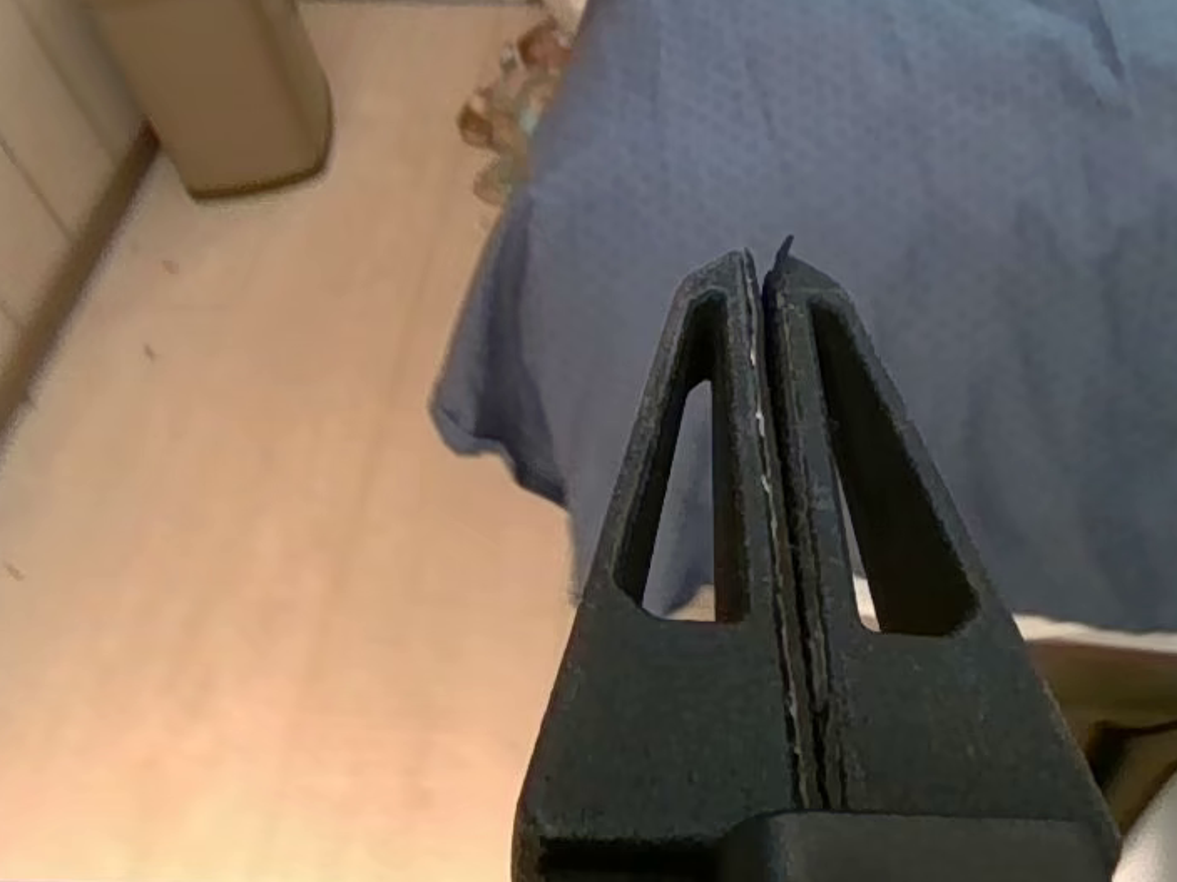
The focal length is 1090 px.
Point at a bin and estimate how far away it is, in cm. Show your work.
Location: (203, 29)
Edges: (123, 70), (299, 1)
Size in the image = √((299 − 123)² + (70 − 1)²) = 189 px
Actual size ≈ 20.6 cm
Depth = focal length × actual size ÷ size in the image = 1090 × 20.6 ÷ 189 = 118.8 cm
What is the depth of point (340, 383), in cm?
115.8
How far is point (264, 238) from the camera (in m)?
1.281
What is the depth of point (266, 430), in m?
1.134
